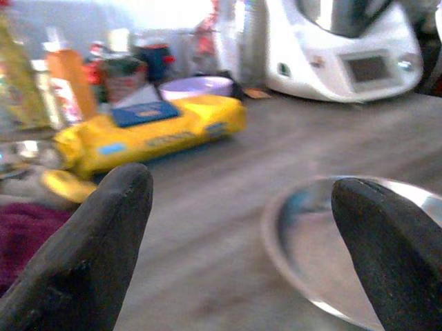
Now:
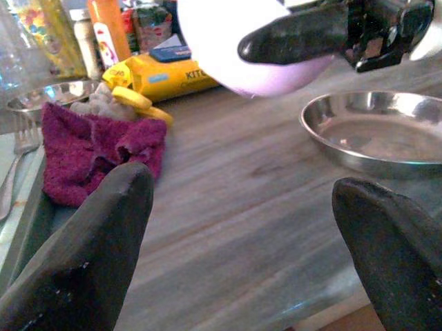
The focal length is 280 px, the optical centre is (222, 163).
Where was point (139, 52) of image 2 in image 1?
[107, 103]
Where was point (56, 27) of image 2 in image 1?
[18, 78]
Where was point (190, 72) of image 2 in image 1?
[152, 140]
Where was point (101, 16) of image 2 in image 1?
[61, 72]
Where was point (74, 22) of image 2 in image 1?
[37, 72]
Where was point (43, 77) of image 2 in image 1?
[2, 129]
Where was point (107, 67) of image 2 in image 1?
[69, 122]
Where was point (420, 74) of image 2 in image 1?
[411, 138]
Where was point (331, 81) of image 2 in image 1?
[314, 144]
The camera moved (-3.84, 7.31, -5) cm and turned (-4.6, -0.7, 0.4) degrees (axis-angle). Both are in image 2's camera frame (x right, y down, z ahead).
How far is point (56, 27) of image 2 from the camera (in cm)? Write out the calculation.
Same point in image 1: (18, 78)
Lens distortion: small
Without the rotation = (18, 78) rotated by (4.6, 0.7, -0.4) degrees = (17, 55)
Parallax in x = 17 - 56 = -39 px
Pixels from centre = 17 - 222 = -205 px
Depth = (focal length * move right - pixels from centre * move ahead) / parallax = (280 * (-3.84) - (-205) * (-5)) / (-39) = (-1075.2 - 1025) / (-39) = -2100.2 / (-39) = 53.9 cm
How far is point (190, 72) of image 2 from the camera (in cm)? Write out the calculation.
Same point in image 1: (152, 140)
Lens distortion: small
Without the rotation = (152, 140) rotated by (4.6, 0.7, -0.4) degrees = (155, 118)
Parallax in y = 118 - 72 = 46 px
Pixels from centre = 118 - 163 = -45 px
Depth = (focal length * move down - pixels from centre * move ahead) / parallax = (280 * 7.31 - (-45) * (-5)) / 46 = (2046.8 - 225) / 46 = 1821.8 / 46 = 39.6 cm
